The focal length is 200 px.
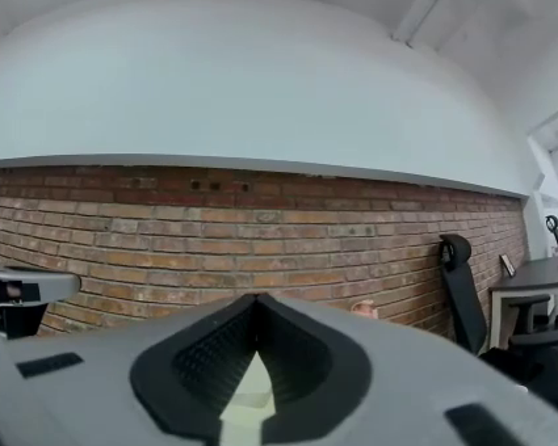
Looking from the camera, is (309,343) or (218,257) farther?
(218,257)

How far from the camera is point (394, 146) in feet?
2.684

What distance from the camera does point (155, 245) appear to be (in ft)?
2.056

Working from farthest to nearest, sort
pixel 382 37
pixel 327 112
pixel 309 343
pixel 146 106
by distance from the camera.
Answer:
pixel 382 37 → pixel 327 112 → pixel 146 106 → pixel 309 343

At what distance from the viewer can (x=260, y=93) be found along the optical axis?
70.0 centimetres

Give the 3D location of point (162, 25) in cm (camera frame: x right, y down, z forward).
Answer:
(-64.2, -111.0, 66.8)

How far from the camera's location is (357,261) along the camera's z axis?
2.653 feet

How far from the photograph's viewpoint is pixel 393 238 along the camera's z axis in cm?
88.0

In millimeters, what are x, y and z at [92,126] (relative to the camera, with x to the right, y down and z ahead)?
(-706, -351, 501)

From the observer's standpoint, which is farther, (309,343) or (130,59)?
(130,59)

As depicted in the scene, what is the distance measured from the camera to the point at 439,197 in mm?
1033

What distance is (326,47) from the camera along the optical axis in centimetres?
89.3

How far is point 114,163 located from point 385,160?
1102mm

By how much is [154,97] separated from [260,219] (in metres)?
0.649

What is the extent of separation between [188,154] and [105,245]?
46.8 cm

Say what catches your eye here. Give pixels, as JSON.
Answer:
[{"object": "folder", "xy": [243, 411]}]

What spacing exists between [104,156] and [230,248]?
1.879ft

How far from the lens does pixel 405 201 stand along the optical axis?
0.947 meters
